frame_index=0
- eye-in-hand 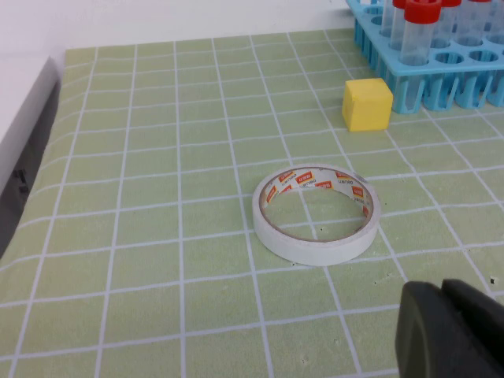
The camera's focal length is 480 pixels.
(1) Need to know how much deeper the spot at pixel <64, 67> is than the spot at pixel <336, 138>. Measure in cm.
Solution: 15.0
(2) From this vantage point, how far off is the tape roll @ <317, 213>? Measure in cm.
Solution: 37.6
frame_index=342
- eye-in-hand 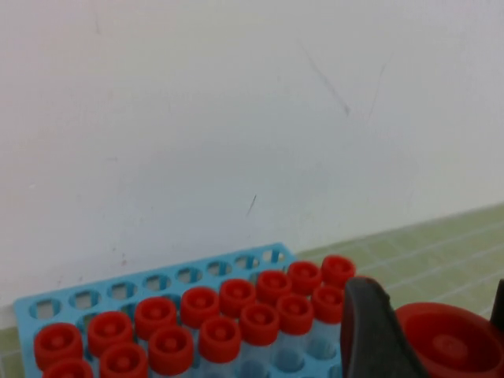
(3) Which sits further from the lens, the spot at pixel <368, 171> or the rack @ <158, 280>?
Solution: spot at pixel <368, 171>
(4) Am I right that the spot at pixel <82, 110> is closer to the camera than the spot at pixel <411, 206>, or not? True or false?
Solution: True.
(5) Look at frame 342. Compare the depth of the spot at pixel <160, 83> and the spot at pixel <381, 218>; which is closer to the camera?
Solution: spot at pixel <160, 83>
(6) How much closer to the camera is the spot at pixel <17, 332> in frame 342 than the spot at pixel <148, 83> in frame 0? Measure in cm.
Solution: 8.7
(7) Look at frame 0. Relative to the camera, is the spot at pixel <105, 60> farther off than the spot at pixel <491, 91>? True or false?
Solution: True.
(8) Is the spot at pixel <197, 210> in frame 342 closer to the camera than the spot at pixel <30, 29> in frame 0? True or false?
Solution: True.
